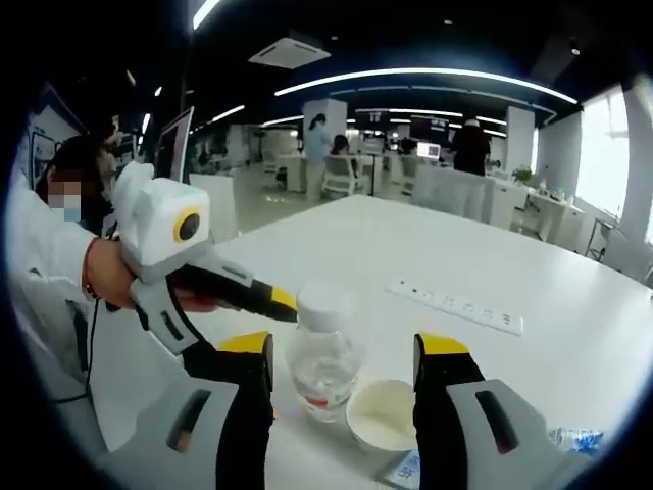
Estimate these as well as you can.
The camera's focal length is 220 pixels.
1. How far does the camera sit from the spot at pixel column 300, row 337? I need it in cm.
The depth of the spot at pixel column 300, row 337 is 13 cm.
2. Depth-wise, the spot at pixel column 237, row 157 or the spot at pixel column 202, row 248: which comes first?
In the depth comparison of the spot at pixel column 237, row 157 and the spot at pixel column 202, row 248, the closer one is the spot at pixel column 202, row 248.
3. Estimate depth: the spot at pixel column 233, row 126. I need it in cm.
Seen from the camera, the spot at pixel column 233, row 126 lies at a depth of 447 cm.
